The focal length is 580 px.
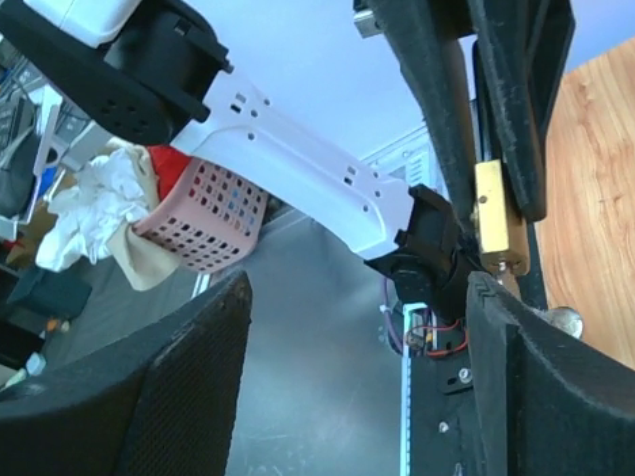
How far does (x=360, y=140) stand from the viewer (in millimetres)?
865

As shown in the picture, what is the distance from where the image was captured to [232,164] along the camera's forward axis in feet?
1.494

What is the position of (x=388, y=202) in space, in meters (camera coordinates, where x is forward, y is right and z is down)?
(0.492, 0.062, -0.030)

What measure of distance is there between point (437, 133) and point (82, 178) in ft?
2.754

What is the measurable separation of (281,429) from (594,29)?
60.2 cm

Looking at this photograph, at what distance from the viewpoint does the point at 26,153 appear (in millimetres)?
665

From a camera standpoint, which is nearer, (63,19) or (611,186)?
(63,19)

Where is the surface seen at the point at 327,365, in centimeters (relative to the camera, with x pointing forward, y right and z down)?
(70.3, 1.4, 15.0)

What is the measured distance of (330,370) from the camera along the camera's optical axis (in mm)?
696

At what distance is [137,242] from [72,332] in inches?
134.30

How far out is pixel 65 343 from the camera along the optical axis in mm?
3991

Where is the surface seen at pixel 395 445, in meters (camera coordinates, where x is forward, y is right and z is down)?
(0.571, 0.077, 0.201)

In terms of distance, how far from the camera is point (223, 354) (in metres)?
0.122

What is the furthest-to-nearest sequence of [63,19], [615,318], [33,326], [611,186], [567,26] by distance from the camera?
[33,326] → [611,186] → [615,318] → [63,19] → [567,26]

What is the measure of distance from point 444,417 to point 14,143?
55.1 centimetres

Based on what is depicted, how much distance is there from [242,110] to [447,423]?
13.21 inches

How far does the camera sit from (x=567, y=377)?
0.254 ft

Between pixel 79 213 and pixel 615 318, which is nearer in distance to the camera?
pixel 615 318

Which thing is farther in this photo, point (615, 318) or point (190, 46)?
point (615, 318)

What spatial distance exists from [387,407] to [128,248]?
0.480 m

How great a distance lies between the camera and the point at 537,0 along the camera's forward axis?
15.9cm

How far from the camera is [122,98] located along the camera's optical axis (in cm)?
39.4

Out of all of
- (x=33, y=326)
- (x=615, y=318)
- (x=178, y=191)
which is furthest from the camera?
(x=33, y=326)
